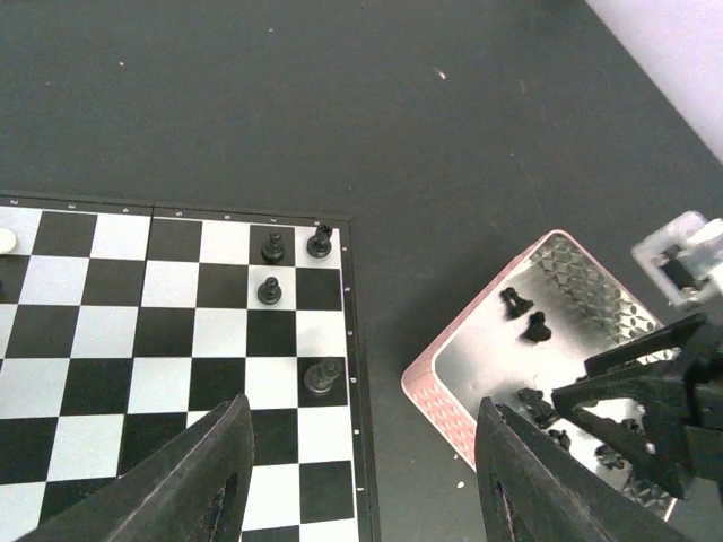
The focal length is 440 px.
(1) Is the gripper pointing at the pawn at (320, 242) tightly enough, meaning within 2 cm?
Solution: Nope.
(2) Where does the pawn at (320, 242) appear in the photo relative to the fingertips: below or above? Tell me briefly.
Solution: The pawn at (320, 242) appears above the fingertips in the photo.
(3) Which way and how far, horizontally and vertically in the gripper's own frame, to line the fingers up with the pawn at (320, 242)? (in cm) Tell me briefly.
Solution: It's 3.3 cm left and 3.9 cm down.
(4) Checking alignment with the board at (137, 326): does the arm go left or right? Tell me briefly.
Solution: The answer is left.
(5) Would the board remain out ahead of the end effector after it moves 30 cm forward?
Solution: Nope.
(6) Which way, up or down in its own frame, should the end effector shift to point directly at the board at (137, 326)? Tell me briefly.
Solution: The gripper should go down.
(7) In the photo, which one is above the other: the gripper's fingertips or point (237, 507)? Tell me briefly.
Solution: In the photo, the gripper's fingertips are above point (237, 507).
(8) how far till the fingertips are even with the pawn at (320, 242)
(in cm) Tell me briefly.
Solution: The pawn at (320, 242) is 20.8 cm ahead.
